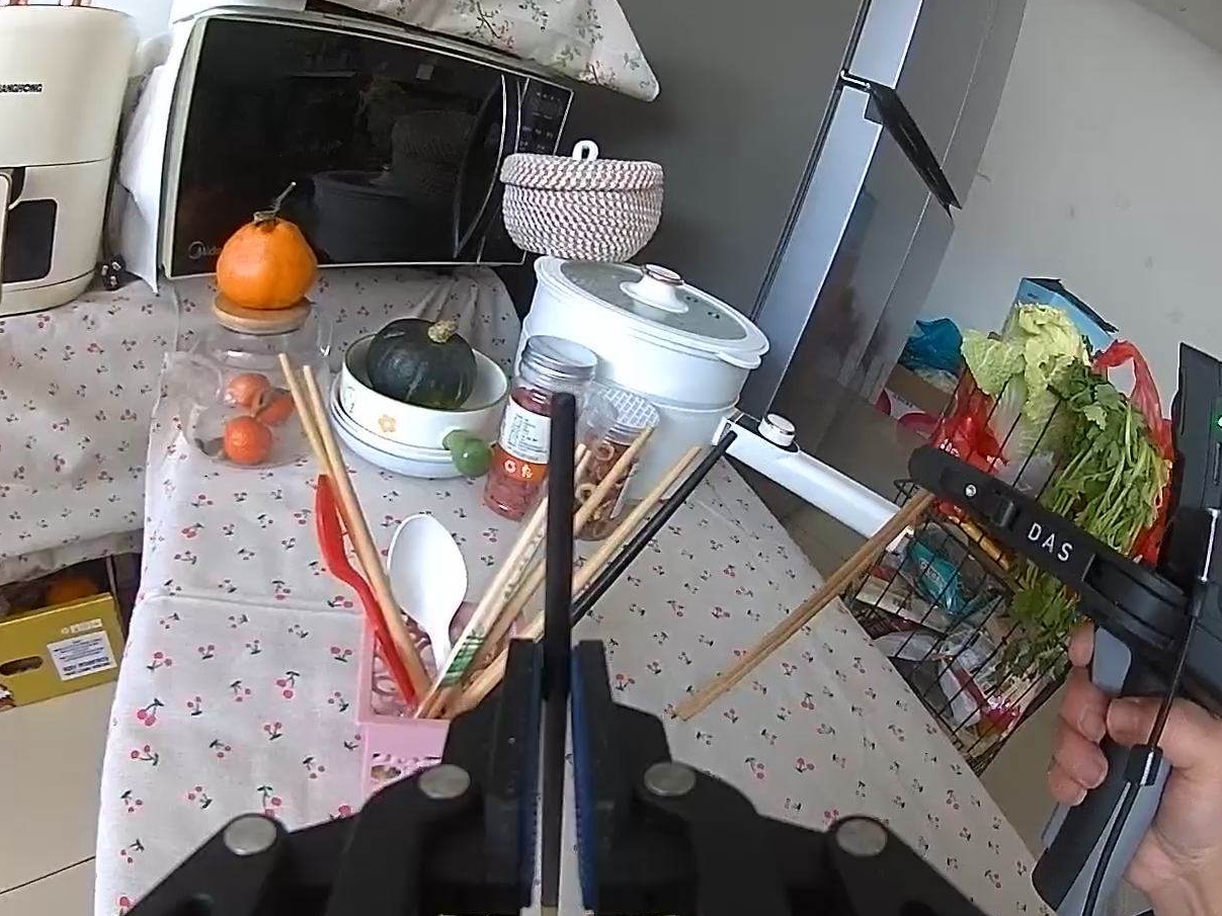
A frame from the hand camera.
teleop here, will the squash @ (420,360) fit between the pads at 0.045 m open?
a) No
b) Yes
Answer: a)
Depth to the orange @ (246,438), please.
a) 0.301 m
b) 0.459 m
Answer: b)
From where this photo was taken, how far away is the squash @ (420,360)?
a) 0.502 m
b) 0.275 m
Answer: a)
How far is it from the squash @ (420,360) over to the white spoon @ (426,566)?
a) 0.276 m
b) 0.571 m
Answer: a)
